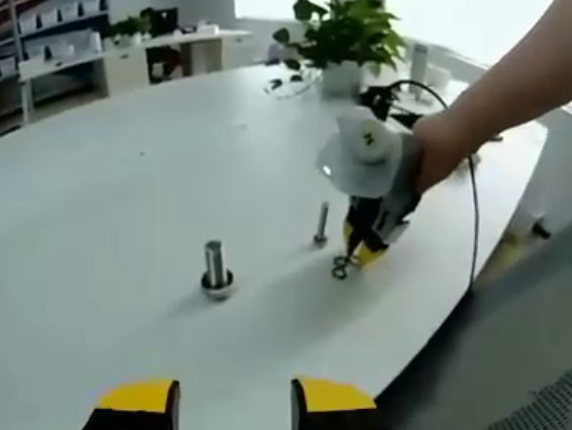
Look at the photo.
The surface at (463, 240) and the surface at (246, 61) sit about 337.4 cm from each other.
The camera sees the surface at (69, 151) at a depth of 63.2 cm.
The surface at (34, 411) is at a depth of 19.4 cm.
Of the surface at (305, 175) and the surface at (246, 61), the more remote from the camera is the surface at (246, 61).
The surface at (75, 424) is at a depth of 19.7 cm.
The distance from the camera to the surface at (463, 240) is 46.1 cm.
